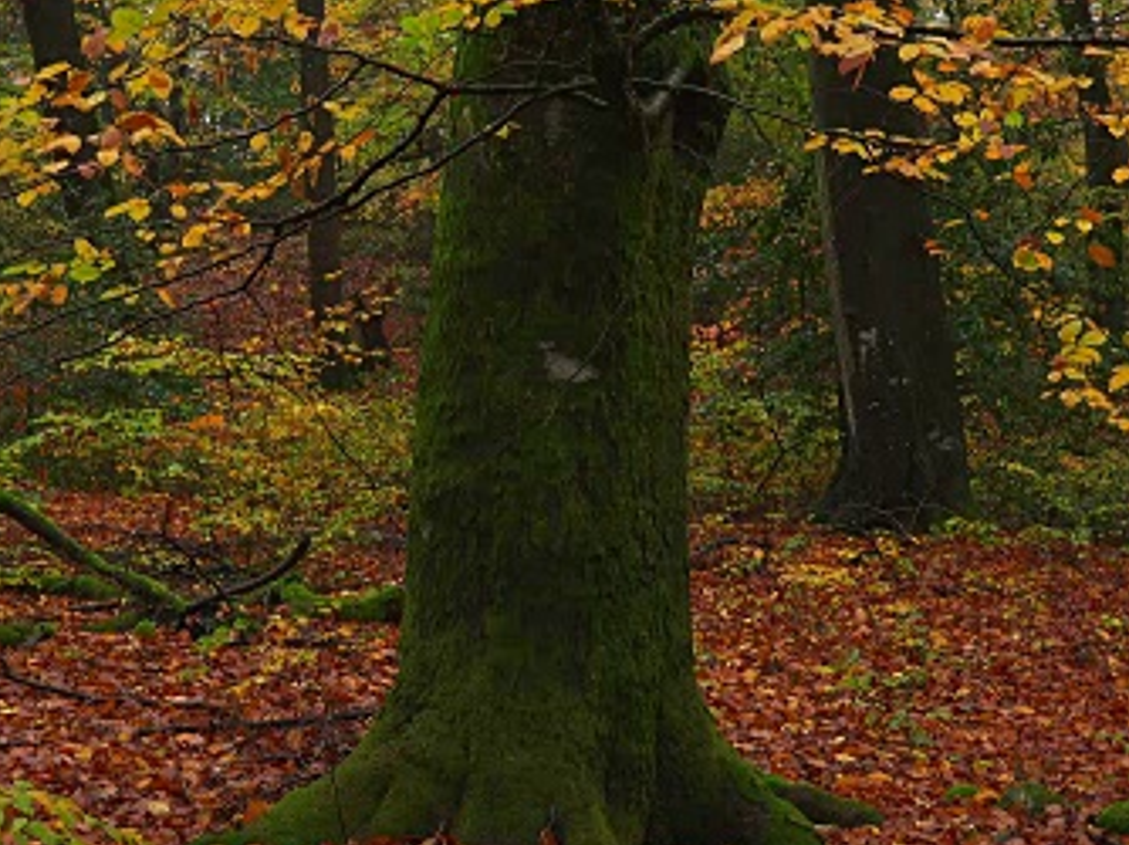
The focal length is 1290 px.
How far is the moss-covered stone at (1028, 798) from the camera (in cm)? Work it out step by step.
Edge pixels: (1001, 794), (1064, 805)
Real size ~ 26.4 cm
Size in the image = sqrt((1064 - 1001)**2 + (805 - 794)**2) = 64 px
Depth = focal length * real size / size in the image = 1290 * 26.4 / 64 = 532.1 cm
